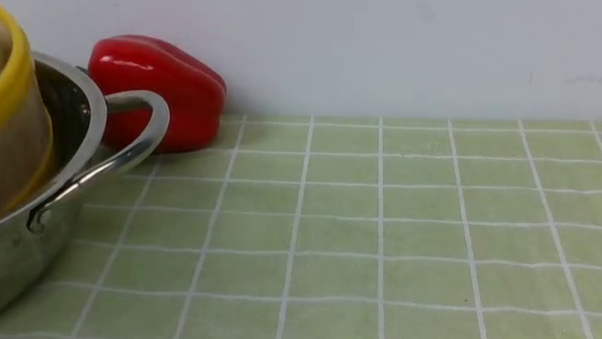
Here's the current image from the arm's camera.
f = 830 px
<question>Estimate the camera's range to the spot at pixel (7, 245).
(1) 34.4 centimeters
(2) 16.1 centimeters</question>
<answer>1</answer>
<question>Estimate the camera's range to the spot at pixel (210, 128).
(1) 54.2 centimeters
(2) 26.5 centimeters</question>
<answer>1</answer>
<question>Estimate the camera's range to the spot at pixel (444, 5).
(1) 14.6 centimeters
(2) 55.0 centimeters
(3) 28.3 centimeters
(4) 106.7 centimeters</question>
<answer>2</answer>
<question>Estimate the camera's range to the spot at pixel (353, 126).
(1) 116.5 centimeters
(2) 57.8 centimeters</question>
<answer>2</answer>
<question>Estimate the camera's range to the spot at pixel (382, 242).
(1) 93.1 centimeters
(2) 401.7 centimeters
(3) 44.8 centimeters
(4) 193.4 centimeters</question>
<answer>3</answer>
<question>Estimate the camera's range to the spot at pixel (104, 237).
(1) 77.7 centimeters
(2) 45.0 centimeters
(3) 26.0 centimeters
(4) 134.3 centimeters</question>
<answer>2</answer>
